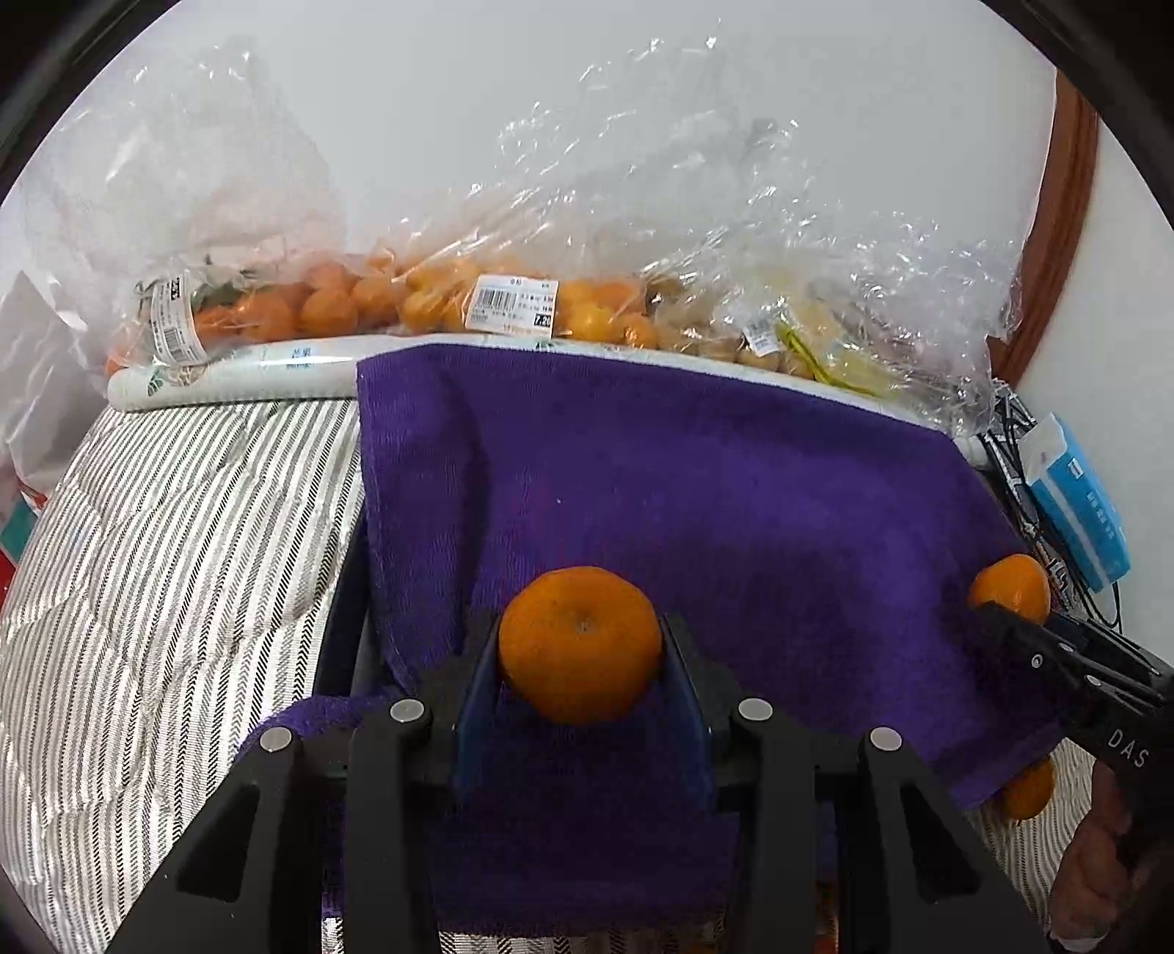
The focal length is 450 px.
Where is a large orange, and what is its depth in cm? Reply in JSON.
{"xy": [580, 634], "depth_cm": 9.7}
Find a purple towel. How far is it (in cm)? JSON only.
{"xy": [817, 538], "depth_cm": 19.1}
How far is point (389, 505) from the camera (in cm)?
13.2
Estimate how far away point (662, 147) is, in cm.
22.3
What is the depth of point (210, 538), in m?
0.146
